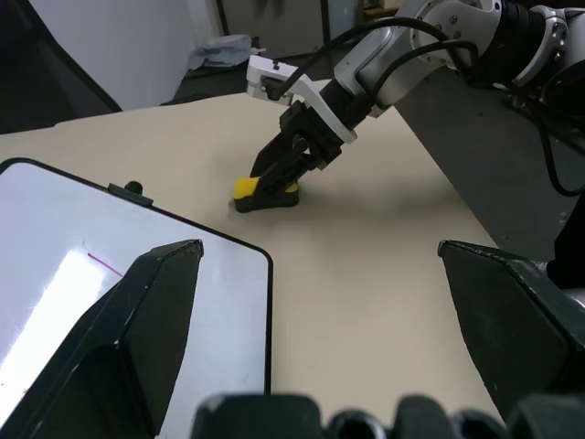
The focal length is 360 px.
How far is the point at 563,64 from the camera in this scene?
281 millimetres

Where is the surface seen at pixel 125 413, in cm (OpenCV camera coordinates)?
(-3.0, 3.4, 6.4)

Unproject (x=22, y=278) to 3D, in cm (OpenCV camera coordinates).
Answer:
(-14.9, 3.1, 19.7)

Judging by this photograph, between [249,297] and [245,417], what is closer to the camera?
[245,417]

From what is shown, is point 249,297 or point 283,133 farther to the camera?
point 283,133

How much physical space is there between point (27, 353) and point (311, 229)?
23.1 centimetres

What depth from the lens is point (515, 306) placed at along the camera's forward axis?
2.77 inches

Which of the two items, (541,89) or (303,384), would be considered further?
(541,89)

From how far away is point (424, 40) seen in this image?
27.8cm

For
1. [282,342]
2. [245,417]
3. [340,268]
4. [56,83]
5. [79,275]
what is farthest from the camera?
[56,83]

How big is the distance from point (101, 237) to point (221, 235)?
0.092m

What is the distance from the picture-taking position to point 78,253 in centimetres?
22.3

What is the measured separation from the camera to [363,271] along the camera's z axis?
300 millimetres

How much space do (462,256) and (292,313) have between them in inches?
7.78

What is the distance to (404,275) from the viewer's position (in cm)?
29.4

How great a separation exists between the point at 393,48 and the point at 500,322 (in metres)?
0.271

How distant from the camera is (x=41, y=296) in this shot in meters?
0.195

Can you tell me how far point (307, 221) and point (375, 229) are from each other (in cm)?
6.4

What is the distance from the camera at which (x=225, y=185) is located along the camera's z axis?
417 millimetres

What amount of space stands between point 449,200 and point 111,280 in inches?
12.01

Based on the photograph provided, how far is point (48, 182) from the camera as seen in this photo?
24.8 cm

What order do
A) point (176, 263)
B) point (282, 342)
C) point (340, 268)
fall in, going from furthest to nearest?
point (340, 268) > point (282, 342) > point (176, 263)

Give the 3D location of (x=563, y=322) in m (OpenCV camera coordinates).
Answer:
(0.046, 0.017, 0.061)
